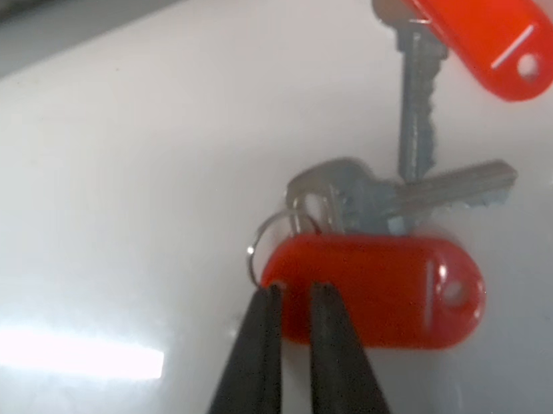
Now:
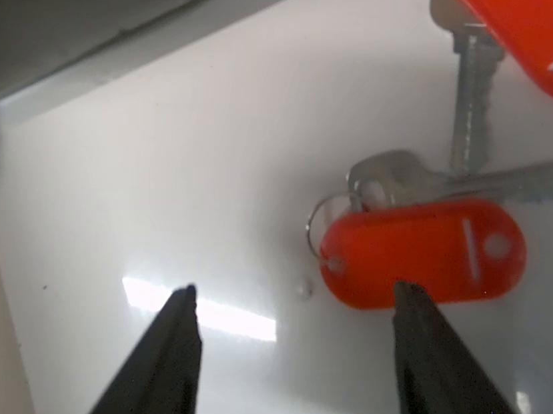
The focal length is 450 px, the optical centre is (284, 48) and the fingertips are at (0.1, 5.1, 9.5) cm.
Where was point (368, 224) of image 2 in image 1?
[316, 249]
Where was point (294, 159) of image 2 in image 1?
[223, 173]
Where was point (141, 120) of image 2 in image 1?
[25, 135]
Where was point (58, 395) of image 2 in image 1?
out of view
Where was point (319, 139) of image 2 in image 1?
[251, 149]
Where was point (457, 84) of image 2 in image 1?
[402, 84]
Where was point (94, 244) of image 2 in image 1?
out of view
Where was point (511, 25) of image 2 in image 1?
[454, 20]
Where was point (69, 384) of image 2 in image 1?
out of view
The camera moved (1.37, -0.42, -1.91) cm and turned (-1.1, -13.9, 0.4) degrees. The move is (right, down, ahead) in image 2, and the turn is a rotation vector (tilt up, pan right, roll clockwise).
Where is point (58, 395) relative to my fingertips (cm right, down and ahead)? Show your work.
In image 1: out of view, so can't triangulate
Depth ≈ 15.0 cm
Right of the camera ≈ -7.6 cm
Down from the camera ≈ 10.8 cm
Offset = (right, down, depth) - fingertips = (-7.6, 10.8, 15.0) - (0.1, 5.1, 9.5) = (-7.7, 5.7, 5.5) cm
Is that point where the fingertips would close? no
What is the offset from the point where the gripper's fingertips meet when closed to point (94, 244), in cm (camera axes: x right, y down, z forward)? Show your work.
In image 1: out of view, so can't triangulate
Depth ≈ 15.5 cm
Right of the camera ≈ -6.6 cm
Down from the camera ≈ 6.3 cm
Offset = (right, down, depth) - fingertips = (-6.6, 6.3, 15.5) - (0.1, 5.1, 9.5) = (-6.7, 1.2, 6.0) cm
Is that point where the fingertips would close? no
